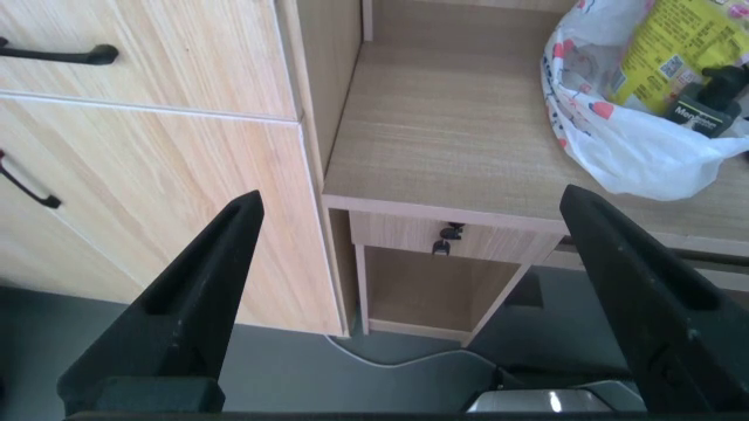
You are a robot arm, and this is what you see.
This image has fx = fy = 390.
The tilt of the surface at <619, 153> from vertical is 22 degrees.
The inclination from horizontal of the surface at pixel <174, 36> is 89 degrees.
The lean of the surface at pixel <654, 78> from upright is 25 degrees.
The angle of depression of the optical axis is 56 degrees.
